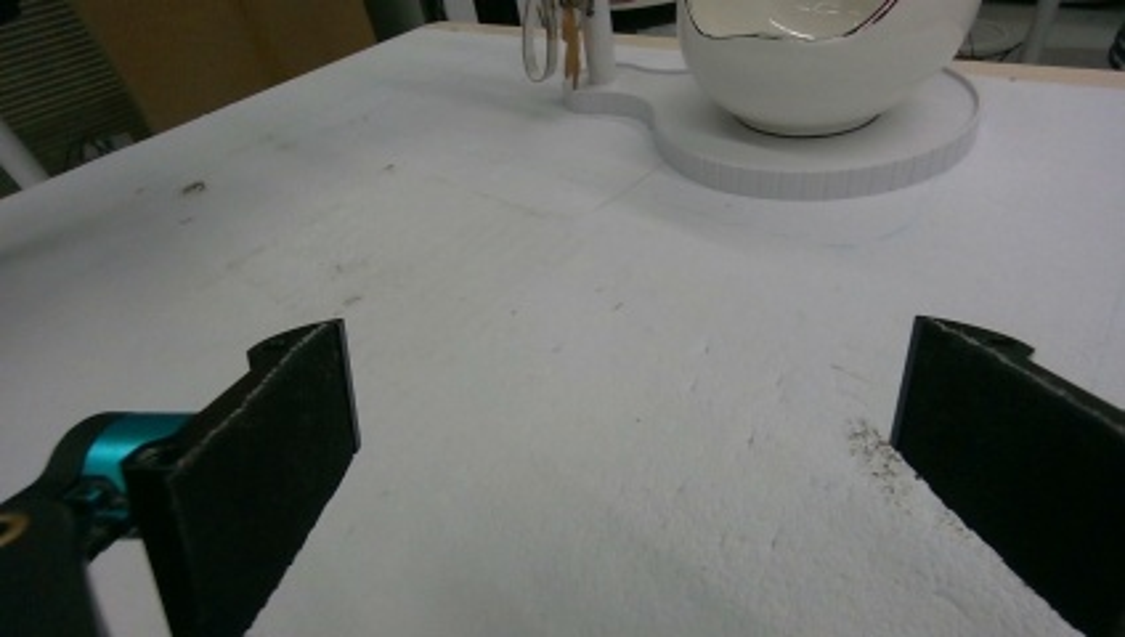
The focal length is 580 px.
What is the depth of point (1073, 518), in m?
0.064
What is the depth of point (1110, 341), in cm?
18.3
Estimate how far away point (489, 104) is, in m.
0.442
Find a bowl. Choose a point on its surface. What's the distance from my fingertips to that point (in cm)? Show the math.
Where the fingertips would meet: at (607, 351), depth: about 11.2 cm
Bowl: at (807, 65), depth: about 24.6 cm
Ahead = object depth - fingertip depth = 24.6 - 11.2 = 13.4 cm
Right of the fingertips: about 9.6 cm
Down from the fingertips: about -11.5 cm
Distance = sqrt(ahead^2 + right^2 + down^2) = sqrt(13.4^2 + 9.6^2 + (-11.5)^2) = 20.1 cm
